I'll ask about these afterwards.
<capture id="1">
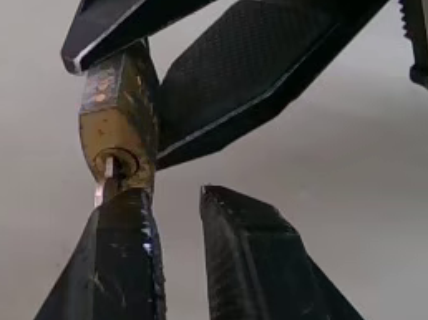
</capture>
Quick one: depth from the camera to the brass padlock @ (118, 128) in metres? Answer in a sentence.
The depth is 0.100 metres.
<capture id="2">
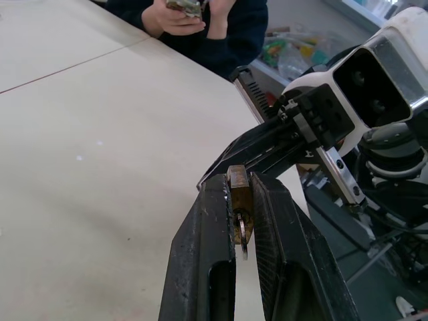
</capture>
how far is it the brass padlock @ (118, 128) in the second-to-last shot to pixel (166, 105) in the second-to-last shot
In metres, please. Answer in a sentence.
They're about 0.034 metres apart.
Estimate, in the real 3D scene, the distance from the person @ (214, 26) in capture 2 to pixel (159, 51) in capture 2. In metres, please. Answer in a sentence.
They're about 0.165 metres apart.
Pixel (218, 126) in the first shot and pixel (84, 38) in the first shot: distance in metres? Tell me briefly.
Roughly 0.032 metres.
